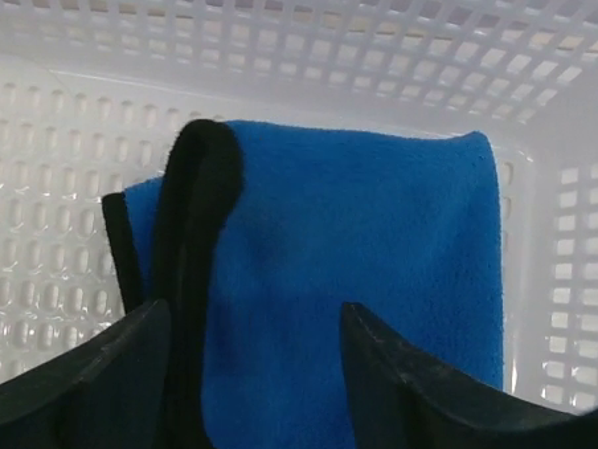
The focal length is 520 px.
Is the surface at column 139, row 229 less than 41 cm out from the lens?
yes
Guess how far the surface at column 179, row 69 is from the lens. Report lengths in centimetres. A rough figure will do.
about 21 cm
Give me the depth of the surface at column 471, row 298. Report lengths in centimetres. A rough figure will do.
about 20 cm
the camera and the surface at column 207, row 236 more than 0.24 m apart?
no
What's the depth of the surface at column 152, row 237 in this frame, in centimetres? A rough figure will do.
about 18 cm
